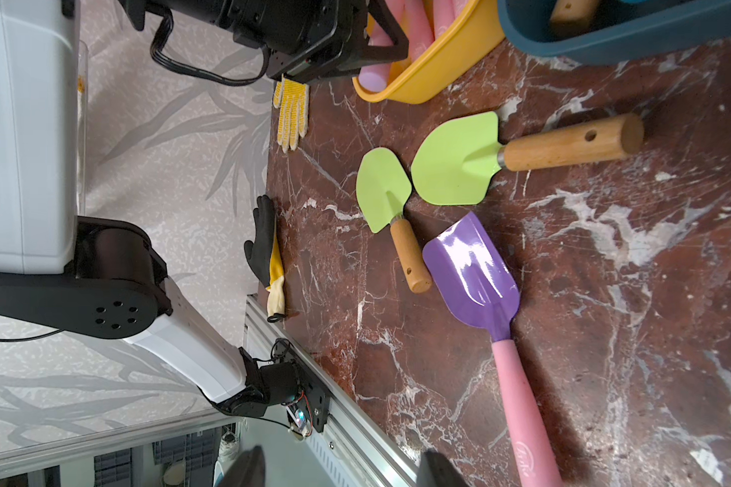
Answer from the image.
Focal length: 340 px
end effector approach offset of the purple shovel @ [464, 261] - 206mm
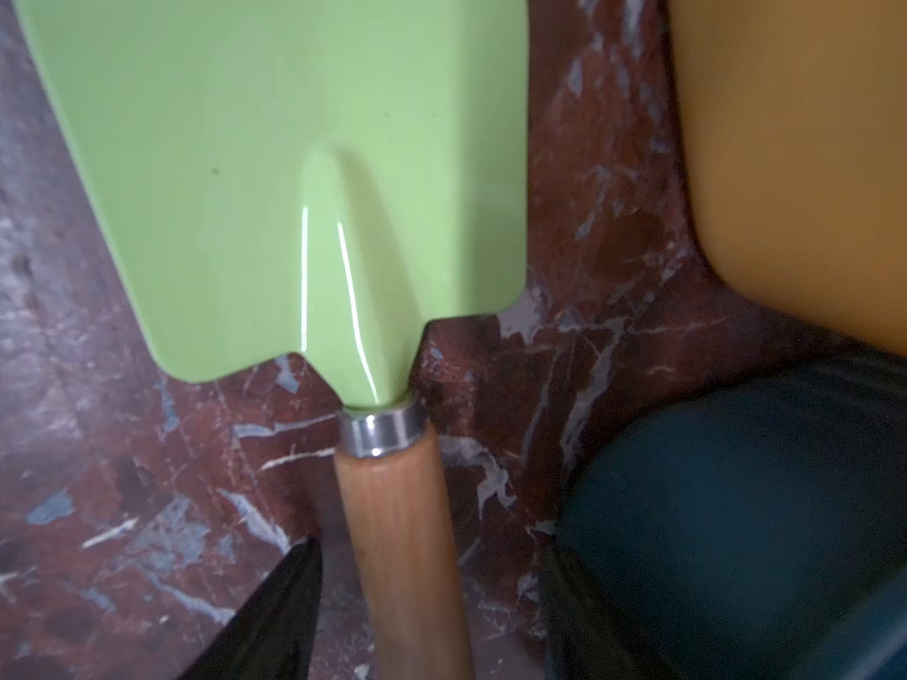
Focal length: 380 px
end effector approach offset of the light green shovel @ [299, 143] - 11mm
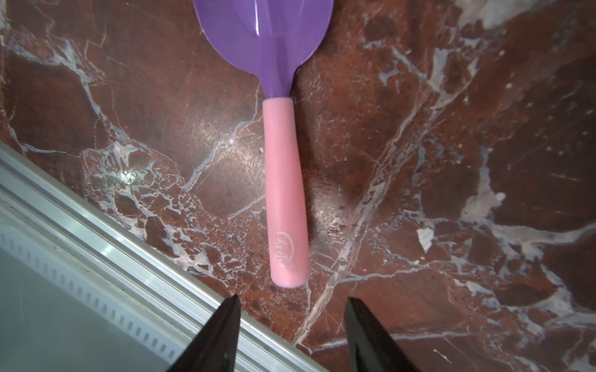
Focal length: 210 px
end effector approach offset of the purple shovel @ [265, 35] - 67mm
